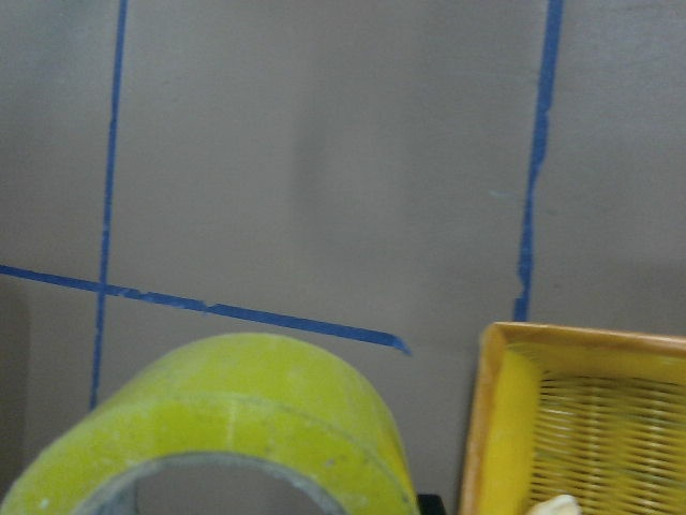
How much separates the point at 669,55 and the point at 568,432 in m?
0.255

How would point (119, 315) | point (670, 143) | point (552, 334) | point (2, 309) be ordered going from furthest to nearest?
1. point (2, 309)
2. point (119, 315)
3. point (670, 143)
4. point (552, 334)

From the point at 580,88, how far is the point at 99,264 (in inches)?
18.13

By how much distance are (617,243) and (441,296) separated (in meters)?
0.124

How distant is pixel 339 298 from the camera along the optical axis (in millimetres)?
404

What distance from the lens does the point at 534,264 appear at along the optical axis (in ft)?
1.141

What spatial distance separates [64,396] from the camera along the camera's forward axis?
0.520 m

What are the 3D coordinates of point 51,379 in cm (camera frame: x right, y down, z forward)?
(-31.2, 13.2, 52.8)

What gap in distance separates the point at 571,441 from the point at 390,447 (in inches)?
10.74

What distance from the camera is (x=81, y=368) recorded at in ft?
1.679

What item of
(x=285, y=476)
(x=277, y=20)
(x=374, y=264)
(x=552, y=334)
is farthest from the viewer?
(x=277, y=20)

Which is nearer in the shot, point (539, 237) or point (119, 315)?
point (539, 237)

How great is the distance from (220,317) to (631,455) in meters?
0.331

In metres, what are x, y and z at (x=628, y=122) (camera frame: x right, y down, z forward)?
(0.188, -0.088, 0.327)

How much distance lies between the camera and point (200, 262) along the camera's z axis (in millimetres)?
457

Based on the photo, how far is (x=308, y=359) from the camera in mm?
124

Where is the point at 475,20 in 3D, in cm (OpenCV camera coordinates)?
(9.7, -17.3, 36.6)

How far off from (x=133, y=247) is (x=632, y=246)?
429 mm

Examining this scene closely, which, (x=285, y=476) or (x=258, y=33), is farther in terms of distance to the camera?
(x=258, y=33)

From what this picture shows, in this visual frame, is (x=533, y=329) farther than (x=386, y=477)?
Yes

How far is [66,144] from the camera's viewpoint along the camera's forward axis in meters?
0.525

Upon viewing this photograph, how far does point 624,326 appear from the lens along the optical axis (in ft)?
1.068

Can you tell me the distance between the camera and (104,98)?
505mm
